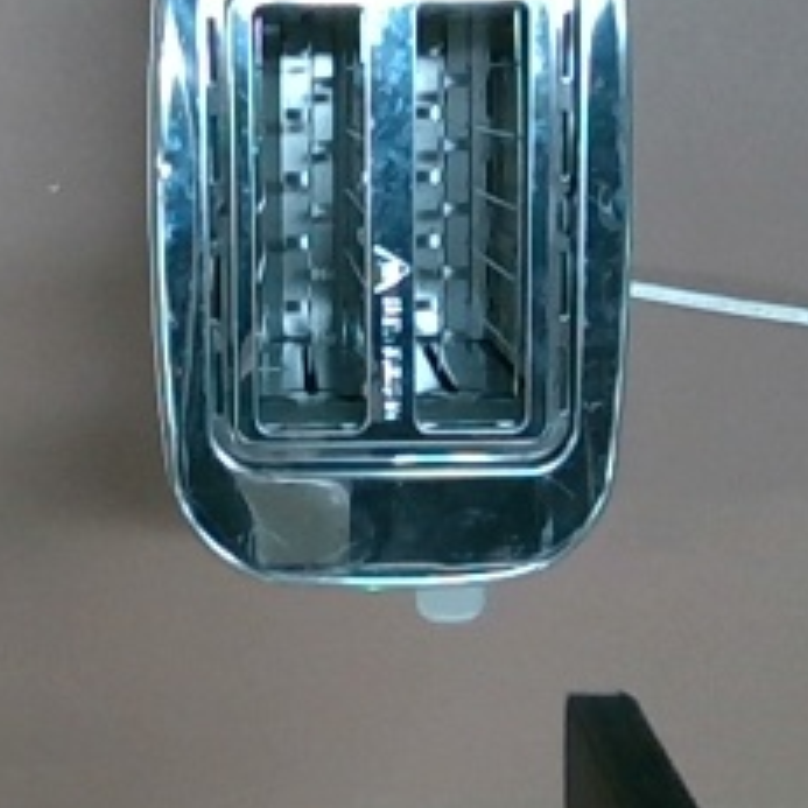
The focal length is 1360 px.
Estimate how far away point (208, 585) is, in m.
0.634
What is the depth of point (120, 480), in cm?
63.0
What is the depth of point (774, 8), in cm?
60.1
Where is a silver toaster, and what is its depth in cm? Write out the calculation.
Pixel: (393, 12)
Edges: (152, 220), (627, 220)
Size in the image = 627 - 152 = 475 px
True size ≈ 15.3 cm
Distance from the camera = focal length × true size / size in the image = 1360 × 15.3 / 475 = 43.8 cm
